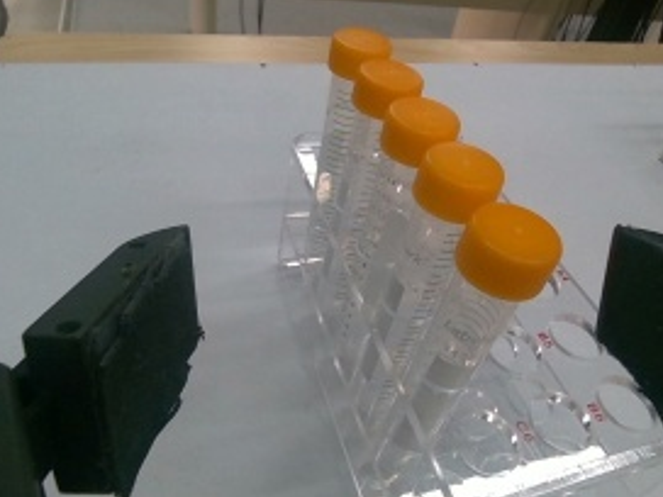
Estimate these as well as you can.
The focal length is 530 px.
From this vantage point, how far off is the spot at pixel (x=439, y=230)?
[A] 0.042 meters
[B] 0.024 meters
[C] 0.075 meters
[D] 0.131 meters
D

From this vantage point, how far off is the spot at pixel (x=154, y=486)?
[A] 0.265 meters
[B] 0.124 meters
[C] 0.181 meters
C

From this vantage point, how far off is the spot at pixel (x=549, y=408)?
[A] 0.143 meters
[B] 0.214 meters
A

From this vantage point, how far off is the spot at pixel (x=225, y=254)?
[A] 0.263 meters
[B] 0.176 meters
[C] 0.394 meters
A

